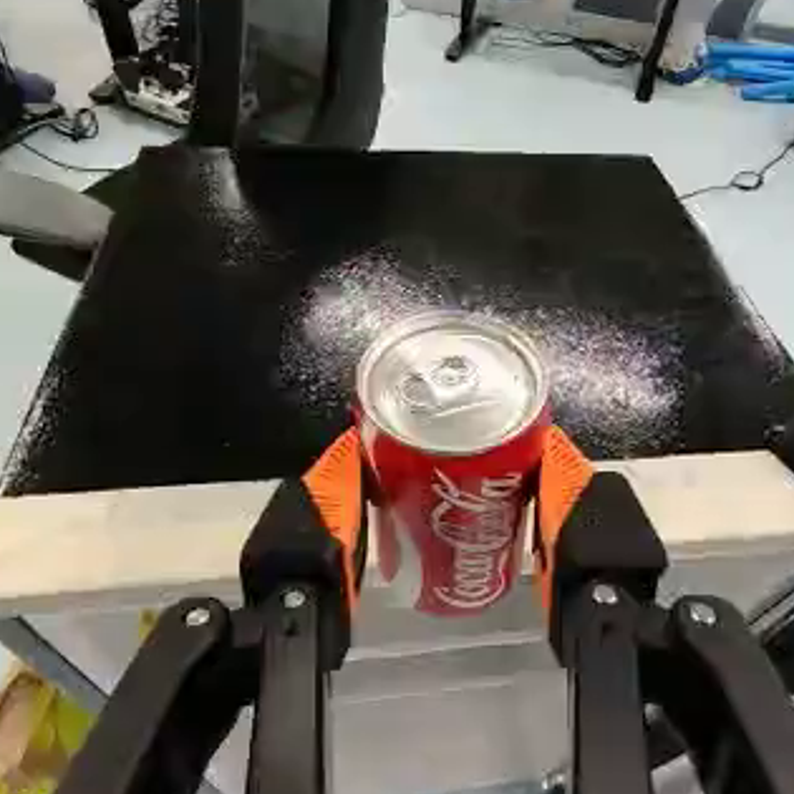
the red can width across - 5 cm
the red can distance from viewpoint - 18 cm
